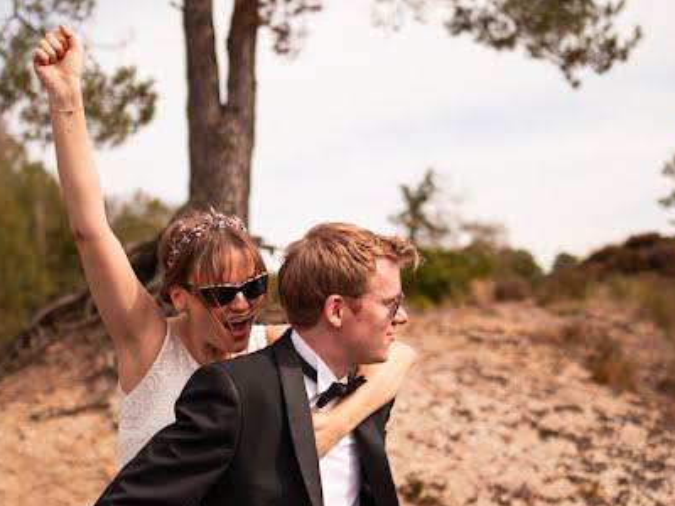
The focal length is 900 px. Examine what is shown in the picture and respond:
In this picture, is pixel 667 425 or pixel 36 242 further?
pixel 36 242

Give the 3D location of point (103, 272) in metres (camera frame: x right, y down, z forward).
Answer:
(-0.65, 0.06, 2.47)

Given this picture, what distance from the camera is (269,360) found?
7.26 ft

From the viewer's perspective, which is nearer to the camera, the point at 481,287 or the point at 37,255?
the point at 481,287

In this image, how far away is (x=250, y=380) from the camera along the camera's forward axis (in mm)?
2138

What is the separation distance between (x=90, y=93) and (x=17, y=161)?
30.1 metres

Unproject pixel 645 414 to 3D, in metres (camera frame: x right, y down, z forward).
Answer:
(2.87, 1.51, 8.35)

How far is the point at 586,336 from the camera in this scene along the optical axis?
10332mm

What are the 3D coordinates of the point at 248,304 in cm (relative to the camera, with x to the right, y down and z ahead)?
(-25, 15, 255)

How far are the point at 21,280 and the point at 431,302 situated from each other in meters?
17.3

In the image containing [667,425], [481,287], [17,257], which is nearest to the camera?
[667,425]

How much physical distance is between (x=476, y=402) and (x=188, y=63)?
429 cm

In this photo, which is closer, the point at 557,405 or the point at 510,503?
the point at 510,503

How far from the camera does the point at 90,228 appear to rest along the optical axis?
2442mm

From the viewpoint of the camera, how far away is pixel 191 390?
2121 millimetres

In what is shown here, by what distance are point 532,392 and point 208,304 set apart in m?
6.58

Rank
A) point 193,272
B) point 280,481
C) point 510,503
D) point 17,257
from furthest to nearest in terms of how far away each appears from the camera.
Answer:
point 17,257, point 510,503, point 193,272, point 280,481

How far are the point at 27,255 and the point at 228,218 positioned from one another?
28.1 m

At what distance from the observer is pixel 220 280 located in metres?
2.49

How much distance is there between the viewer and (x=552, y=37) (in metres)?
9.33

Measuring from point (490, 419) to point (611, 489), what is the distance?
1.41 metres

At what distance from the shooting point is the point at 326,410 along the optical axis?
233 centimetres

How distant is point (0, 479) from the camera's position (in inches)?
279
